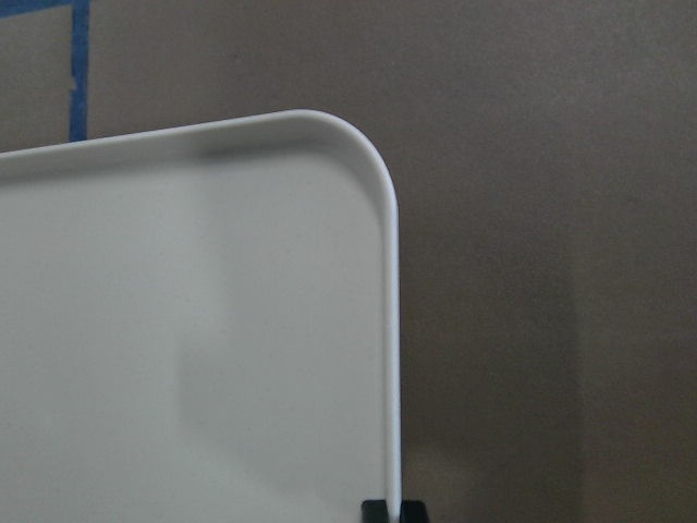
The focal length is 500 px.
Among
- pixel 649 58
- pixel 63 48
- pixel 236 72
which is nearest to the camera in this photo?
pixel 649 58

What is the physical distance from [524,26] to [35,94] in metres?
0.226

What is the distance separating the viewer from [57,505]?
20.4cm

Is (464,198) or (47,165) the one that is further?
(47,165)

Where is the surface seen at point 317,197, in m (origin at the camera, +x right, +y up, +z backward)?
(-0.012, 0.023, -0.189)

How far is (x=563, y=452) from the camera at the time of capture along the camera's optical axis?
0.567 feet

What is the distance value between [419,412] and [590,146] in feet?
0.369

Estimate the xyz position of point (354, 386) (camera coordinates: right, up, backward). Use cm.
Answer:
(0.2, -4.4, -17.7)

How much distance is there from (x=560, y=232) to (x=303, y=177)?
96 millimetres

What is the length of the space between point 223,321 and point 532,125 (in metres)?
0.135

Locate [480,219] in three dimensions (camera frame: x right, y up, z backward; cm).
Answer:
(4.8, 1.5, -18.4)

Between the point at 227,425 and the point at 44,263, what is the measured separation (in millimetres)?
111

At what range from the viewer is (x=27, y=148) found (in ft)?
0.802

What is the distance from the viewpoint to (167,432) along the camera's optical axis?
195 mm

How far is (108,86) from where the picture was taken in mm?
234

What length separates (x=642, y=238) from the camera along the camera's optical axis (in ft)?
0.558

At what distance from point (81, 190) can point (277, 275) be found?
0.102 metres

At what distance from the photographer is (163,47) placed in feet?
0.743

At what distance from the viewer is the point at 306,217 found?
0.189 m

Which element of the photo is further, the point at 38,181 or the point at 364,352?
the point at 38,181

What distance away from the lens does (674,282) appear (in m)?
0.167

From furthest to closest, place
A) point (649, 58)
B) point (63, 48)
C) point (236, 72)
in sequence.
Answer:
1. point (63, 48)
2. point (236, 72)
3. point (649, 58)
